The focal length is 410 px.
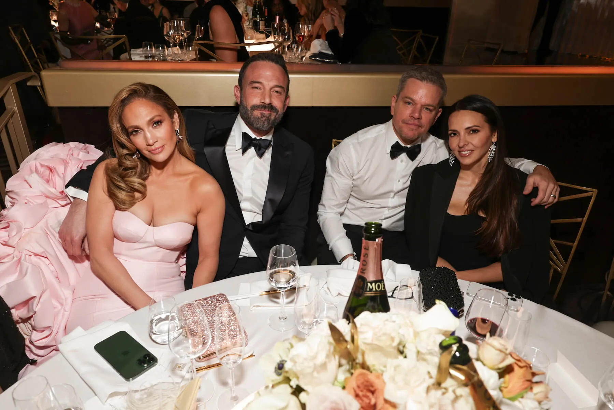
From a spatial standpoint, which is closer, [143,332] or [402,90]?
[143,332]

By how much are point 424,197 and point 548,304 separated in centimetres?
142

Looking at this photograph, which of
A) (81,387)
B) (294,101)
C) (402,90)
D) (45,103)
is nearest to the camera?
(81,387)

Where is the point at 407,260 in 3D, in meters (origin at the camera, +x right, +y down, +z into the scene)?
(0.60, 0.33, 2.42)

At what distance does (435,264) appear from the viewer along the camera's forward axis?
2.16m

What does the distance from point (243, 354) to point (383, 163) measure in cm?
162

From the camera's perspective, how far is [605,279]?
3.18 m

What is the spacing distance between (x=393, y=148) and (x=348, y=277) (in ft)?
3.64

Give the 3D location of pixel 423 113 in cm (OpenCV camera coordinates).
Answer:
(63, -50, 221)

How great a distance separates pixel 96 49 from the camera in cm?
643

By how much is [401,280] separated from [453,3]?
7497 millimetres

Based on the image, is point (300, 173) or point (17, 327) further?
point (300, 173)

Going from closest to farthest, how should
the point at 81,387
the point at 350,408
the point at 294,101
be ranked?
the point at 350,408 → the point at 81,387 → the point at 294,101

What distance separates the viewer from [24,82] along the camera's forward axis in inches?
213

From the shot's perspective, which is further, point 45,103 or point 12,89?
point 45,103

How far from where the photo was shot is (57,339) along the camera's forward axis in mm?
1753

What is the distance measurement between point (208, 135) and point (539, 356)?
1.82m

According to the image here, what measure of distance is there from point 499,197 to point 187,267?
5.45 ft

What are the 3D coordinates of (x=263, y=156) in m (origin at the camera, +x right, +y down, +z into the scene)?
(-0.25, -0.27, 2.32)

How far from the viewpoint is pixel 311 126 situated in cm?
296

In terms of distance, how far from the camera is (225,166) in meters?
2.21

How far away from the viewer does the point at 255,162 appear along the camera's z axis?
2.32 metres

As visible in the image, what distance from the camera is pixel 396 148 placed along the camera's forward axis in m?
2.35
